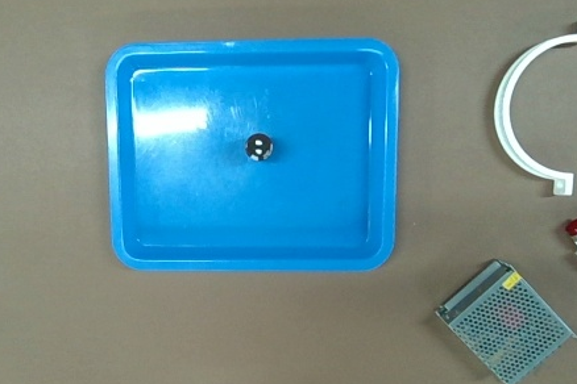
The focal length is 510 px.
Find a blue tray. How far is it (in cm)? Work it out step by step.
Position in the image: (198, 205)
Edges: (109, 154), (395, 154)
Size in pixels = 395 - 109 = 286 px
Real size ≈ 33.3 cm
Distance = focal length * real size / size in pixels = 510 * 33.3 / 286 = 59.4 cm
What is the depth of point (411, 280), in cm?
63.2
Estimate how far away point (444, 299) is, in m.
0.633
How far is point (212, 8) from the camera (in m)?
0.596
